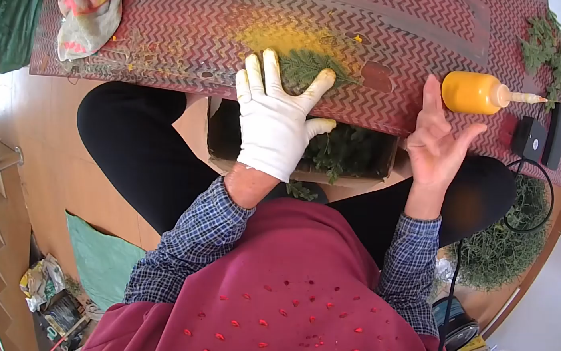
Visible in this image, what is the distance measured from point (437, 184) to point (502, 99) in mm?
144

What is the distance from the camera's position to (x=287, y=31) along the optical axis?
297 mm

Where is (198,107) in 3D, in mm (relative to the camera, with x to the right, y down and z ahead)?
(-264, -213, 733)

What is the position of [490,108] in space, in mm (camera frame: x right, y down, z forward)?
(272, -79, 223)

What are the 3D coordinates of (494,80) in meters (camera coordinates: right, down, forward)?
(0.276, -0.114, 0.210)

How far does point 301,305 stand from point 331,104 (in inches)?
10.20

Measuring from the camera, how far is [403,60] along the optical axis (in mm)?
297

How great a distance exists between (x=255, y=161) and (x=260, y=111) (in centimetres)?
6.2

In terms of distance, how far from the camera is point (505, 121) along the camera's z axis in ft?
1.021

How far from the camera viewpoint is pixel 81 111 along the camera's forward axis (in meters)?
0.270

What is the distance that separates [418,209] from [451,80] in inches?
7.60

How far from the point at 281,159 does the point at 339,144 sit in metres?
0.268

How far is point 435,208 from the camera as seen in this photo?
0.291 m

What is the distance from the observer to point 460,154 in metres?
0.261

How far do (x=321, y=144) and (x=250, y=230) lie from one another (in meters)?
0.261

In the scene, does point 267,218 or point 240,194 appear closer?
point 240,194

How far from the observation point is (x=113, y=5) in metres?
0.268

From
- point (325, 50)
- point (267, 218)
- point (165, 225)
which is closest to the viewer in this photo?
point (325, 50)

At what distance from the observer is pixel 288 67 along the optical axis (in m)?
0.308

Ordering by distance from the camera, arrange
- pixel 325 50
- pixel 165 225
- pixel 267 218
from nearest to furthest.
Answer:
1. pixel 325 50
2. pixel 267 218
3. pixel 165 225

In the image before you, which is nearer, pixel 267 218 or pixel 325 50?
pixel 325 50

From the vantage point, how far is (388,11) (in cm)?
27.4
